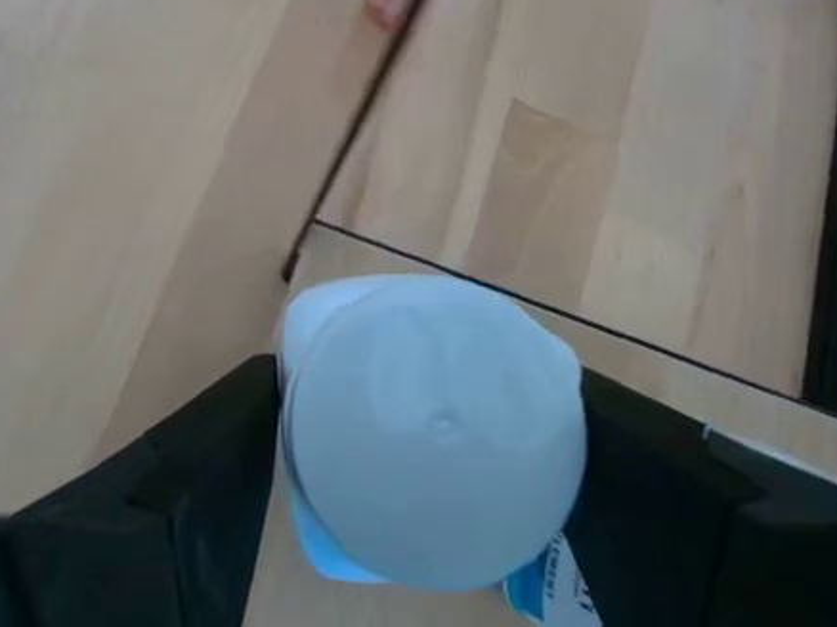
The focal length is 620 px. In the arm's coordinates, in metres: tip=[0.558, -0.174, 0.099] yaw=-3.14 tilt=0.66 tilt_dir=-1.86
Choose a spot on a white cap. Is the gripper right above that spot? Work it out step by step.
White cap: pixel (432, 423)
Where the gripper would land: (401, 386)
Offset right in the picture ≈ -0.002 m
Offset up in the picture ≈ -0.007 m
Picture right, in the arm's axes = (cos(yaw), sin(yaw)) = (cos(-3.14), sin(-3.14)) = (-1.000, -0.002)
Picture up, in the arm's axes = (-sin(yaw), cos(yaw)) = (0.002, -1.000)
Move = offset right · picture right + offset up · picture up = -0.002 · (-1.000, -0.002) + (-0.007) · (0.002, -1.000) = (0.002, 0.007) m
New position = tip + move = (0.558, -0.174) + (0.002, 0.007) = (0.560, -0.167) m
Length of the move = √(0.002² + 0.007²) = 0.007 m
Lined up (within 0.02 m)? 0.007 < 0.02, so yes
